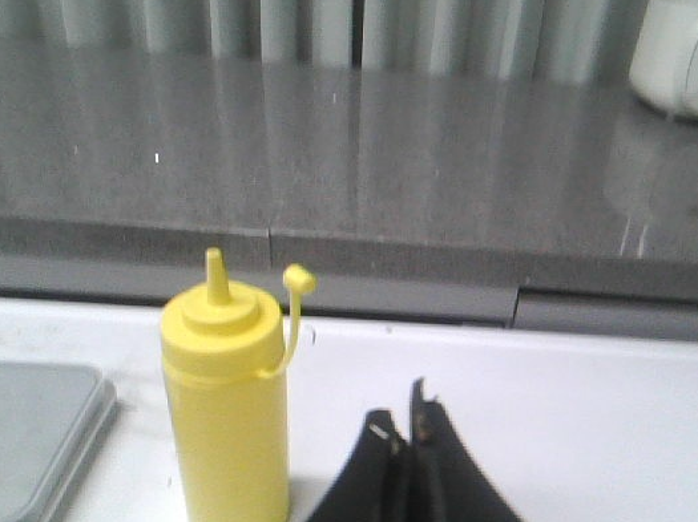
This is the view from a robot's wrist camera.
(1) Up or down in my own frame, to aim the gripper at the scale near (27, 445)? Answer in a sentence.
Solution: For pointing at the scale near (27, 445), the required vertical shift in the end effector's frame is down.
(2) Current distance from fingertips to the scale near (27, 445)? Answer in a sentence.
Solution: The distance from the fingertips to the scale is 38.0 cm.
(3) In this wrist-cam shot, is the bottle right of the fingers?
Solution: no
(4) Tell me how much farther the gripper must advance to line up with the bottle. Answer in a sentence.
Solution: The along-axis distance from the fingertips to the bottle works out to 18.8 cm.
